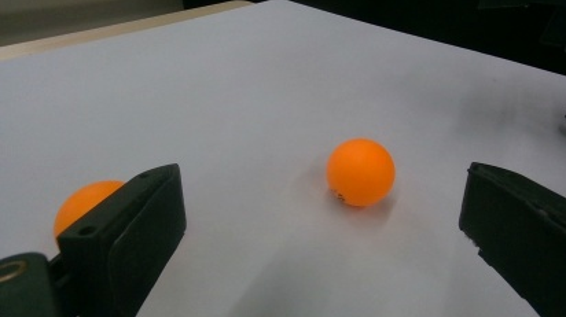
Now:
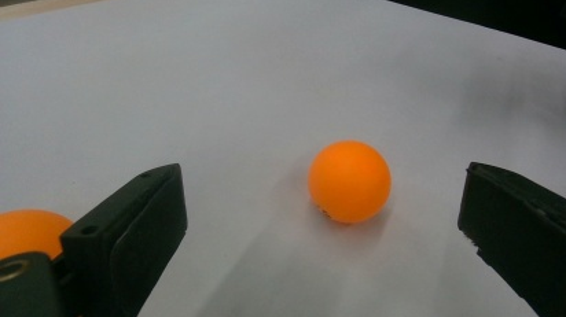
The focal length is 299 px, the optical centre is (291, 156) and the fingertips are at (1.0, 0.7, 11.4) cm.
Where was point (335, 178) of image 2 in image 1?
[349, 167]
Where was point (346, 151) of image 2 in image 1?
[358, 146]
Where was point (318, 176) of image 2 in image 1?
[334, 166]
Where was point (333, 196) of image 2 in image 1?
[347, 183]
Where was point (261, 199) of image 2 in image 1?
[285, 189]
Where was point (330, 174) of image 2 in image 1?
[345, 164]
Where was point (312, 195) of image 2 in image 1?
[329, 183]
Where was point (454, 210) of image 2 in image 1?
[454, 209]
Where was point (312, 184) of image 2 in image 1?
[330, 173]
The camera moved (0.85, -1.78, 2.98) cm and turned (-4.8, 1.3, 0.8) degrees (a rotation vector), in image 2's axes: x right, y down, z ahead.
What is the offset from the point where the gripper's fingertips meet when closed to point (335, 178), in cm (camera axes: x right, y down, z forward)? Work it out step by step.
Same point in image 1: (349, 167)
Lens distortion: small
With the camera's turn undone = (349, 167) rotated by (4.8, -1.3, -0.8) degrees = (342, 141)
Disparity in y = 141 - 178 = -37 px
Pixels from centre = 141 - 156 = -15 px
Depth = (focal length × move down - pixels from centre × move ahead) / disparity = (299 × (-1.78) - (-15) × 2.98) / (-37) = (-532.22 - (-44.7)) / (-37) = -487.52 / (-37) = 13.2 cm
Right of the camera = (x - centre x) × depth / focal length = (335 - 291) × 13.2 / 299 = 1.9 cm
Down from the camera = (y - centre y) × depth / focal length = (178 - 156) × 13.2 / 299 = 1.0 cm
Offset = (right, down, depth) - fingertips = (1.9, 1.0, 13.2) - (1.0, 0.7, 11.4) = (0.9, 0.3, 1.8) cm
Between the fingers? no
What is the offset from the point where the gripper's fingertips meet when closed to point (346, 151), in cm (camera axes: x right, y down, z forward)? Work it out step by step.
Same point in image 1: (358, 146)
Lens distortion: small
With the camera's turn undone = (358, 146) rotated by (4.8, -1.3, -0.8) degrees = (351, 120)
Disparity in y = 120 - 151 = -31 px
Pixels from centre = 120 - 156 = -36 px
Depth = (focal length × move down - pixels from centre × move ahead) / disparity = (299 × (-1.78) - (-36) × 2.98) / (-31) = (-532.22 - (-107.28)) / (-31) = -424.94 / (-31) = 13.7 cm
Right of the camera = (x - centre x) × depth / focal length = (346 - 291) × 13.7 / 299 = 2.5 cm
Down from the camera = (y - centre y) × depth / focal length = (151 - 156) × 13.7 / 299 = -0.2 cm
Offset = (right, down, depth) - fingertips = (2.5, -0.2, 13.7) - (1.0, 0.7, 11.4) = (1.5, -0.9, 2.3) cm
Between the fingers? no
